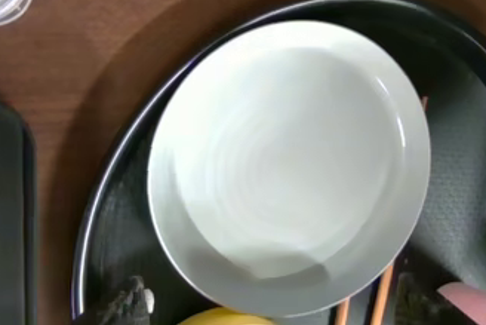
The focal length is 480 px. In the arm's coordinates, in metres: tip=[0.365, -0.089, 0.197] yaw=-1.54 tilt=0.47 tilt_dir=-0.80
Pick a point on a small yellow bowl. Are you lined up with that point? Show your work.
Small yellow bowl: at (220, 321)
Going straight down, the gripper lands at: (156, 144)
Offset right in the image ≈ 0.035 m
Offset up in the image ≈ -0.112 m
Image right, in the arm's axes = (cos(yaw), sin(yaw)) = (cos(-1.54), sin(-1.54)) = (0.031, -1.000)
Image up, in the arm's axes = (-sin(yaw), cos(yaw)) = (1.000, 0.031)
Move = offset right × image right + offset up × image up = 0.035 × (0.031, -1.000) + (-0.112) × (1.000, 0.031) = (-0.111, -0.038) m
Target = tip + move = (0.365, -0.089) + (-0.111, -0.038) = (0.254, -0.127) m
Length of the move = √((-0.111)² + (-0.038)²) = 0.117 m
Lined up (within 0.02 m)? 0.117 ≥ 0.02, so no
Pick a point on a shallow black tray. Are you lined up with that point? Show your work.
Shallow black tray: at (479, 238)
Going straight down, the gripper lands at: (156, 144)
Offset right in the image ≈ 0.261 m
Offset up in the image ≈ -0.098 m
Image right, in the arm's axes = (cos(yaw), sin(yaw)) = (cos(-1.54), sin(-1.54)) = (0.031, -1.000)
Image up, in the arm's axes = (-sin(yaw), cos(yaw)) = (1.000, 0.031)
Move = offset right × image right + offset up × image up = 0.261 × (0.031, -1.000) + (-0.098) × (1.000, 0.031) = (-0.090, -0.264) m
Target = tip + move = (0.365, -0.089) + (-0.090, -0.264) = (0.275, -0.353) m
Length of the move = √((-0.090)² + (-0.264)²) = 0.279 m
Lined up (within 0.02 m)? 0.279 ≥ 0.02, so no
